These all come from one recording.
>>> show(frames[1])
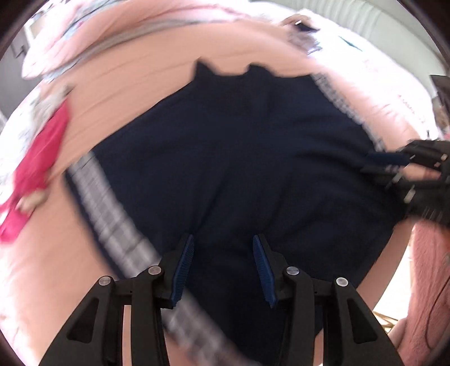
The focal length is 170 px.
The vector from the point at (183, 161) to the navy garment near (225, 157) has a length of 41 mm.
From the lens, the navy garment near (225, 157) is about 165 mm away.
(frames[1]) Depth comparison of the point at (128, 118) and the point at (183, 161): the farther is the point at (128, 118).
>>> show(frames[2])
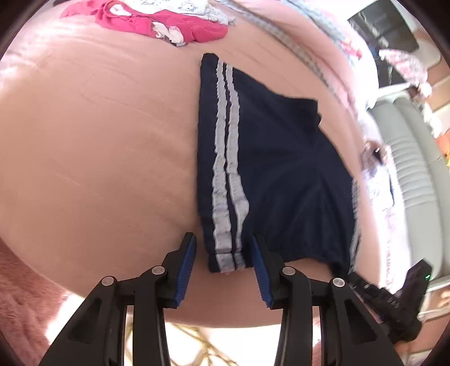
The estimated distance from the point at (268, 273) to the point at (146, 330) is 62 mm.
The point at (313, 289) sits 65 mm from the camera.
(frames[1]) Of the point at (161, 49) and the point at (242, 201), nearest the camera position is the point at (242, 201).
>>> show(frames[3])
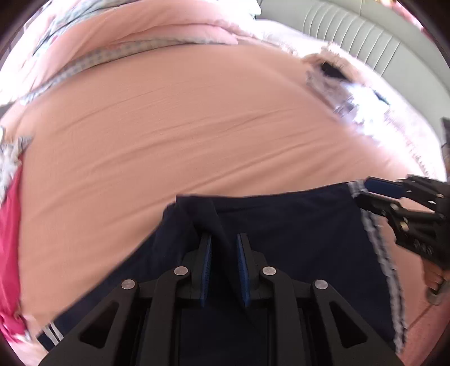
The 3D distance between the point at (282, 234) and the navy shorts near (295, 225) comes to 17 mm.
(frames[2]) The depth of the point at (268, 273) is 78 mm.
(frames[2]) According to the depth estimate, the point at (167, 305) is 61 mm from the camera.
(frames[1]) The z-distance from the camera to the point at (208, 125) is 182 mm.
